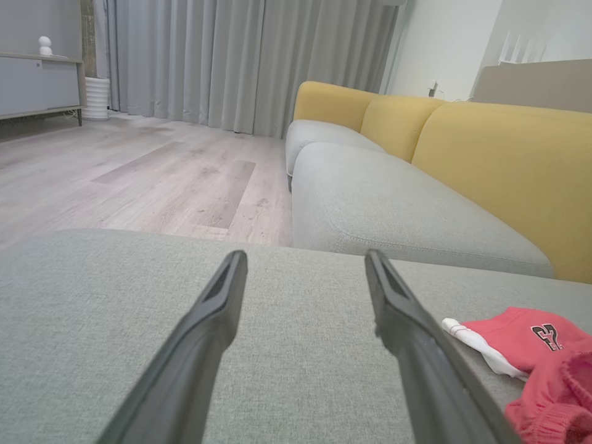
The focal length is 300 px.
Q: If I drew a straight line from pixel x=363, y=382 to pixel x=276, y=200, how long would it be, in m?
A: ~1.49m
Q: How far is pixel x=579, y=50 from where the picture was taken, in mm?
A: It's roughly 1258mm from the lens.
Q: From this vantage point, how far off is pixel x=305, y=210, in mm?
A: About 893mm.
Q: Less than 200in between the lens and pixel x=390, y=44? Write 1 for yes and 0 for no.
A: 1
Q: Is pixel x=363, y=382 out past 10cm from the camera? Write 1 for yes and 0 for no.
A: 1
